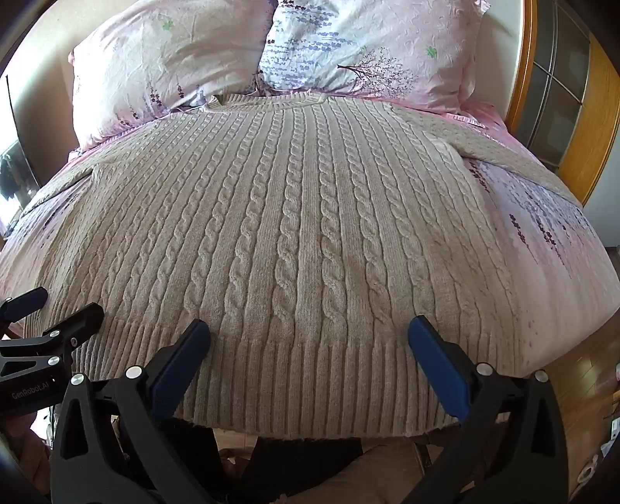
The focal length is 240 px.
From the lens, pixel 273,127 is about 275 millimeters away.
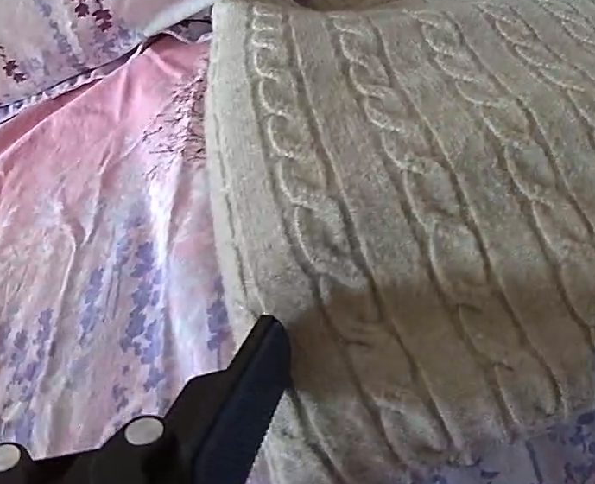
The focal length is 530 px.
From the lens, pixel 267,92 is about 163 millimeters away.
